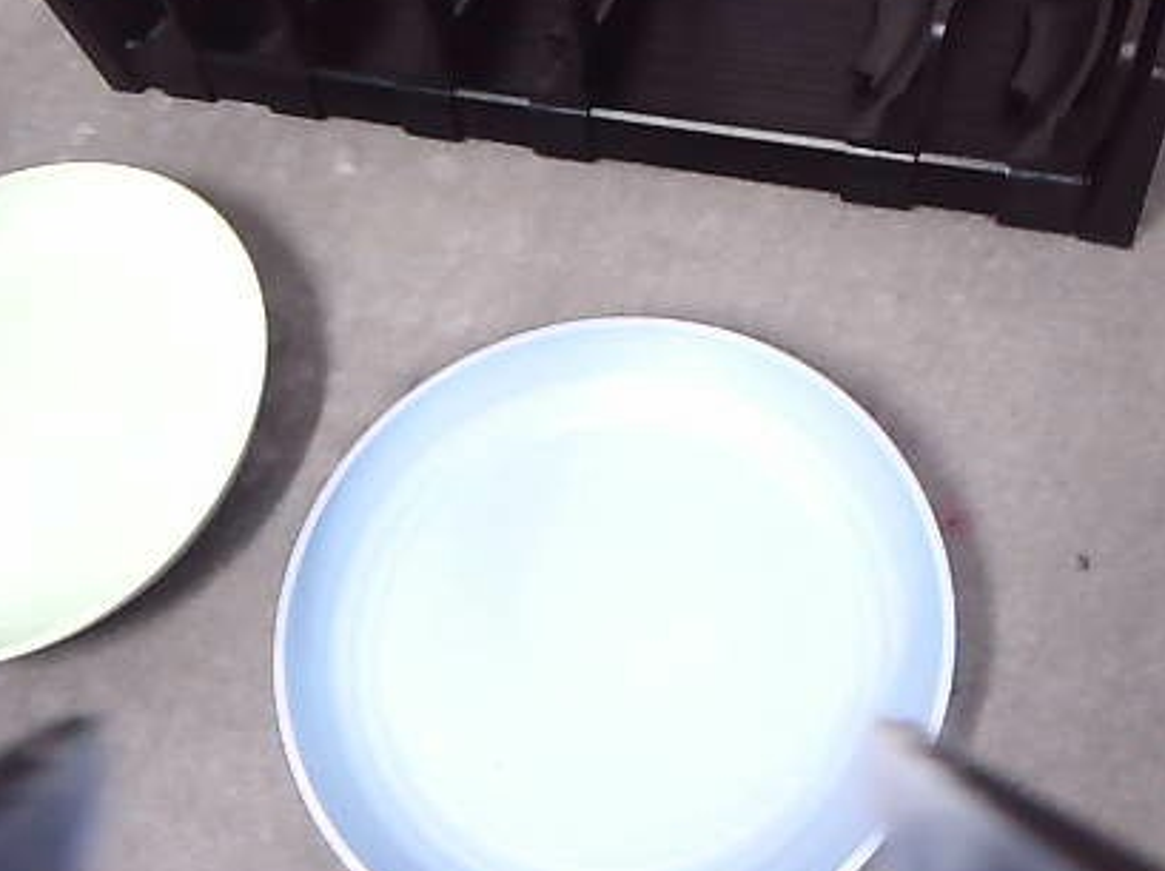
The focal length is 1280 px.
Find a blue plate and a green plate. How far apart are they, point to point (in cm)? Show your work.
Blue plate: pixel (616, 630), depth ≈ 39.9 cm
Green plate: pixel (9, 405), depth ≈ 49.2 cm
Gap across the image ≈ 23.7 cm
Depth gap = 49.2 - 39.9 = 9.3 cm
Straight-line distance = √(gap across the image² + depth gap²) = √(23.7² + 9.3²) = 25.5 cm
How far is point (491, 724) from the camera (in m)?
0.397
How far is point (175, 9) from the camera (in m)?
0.500
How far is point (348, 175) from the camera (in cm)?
49.8
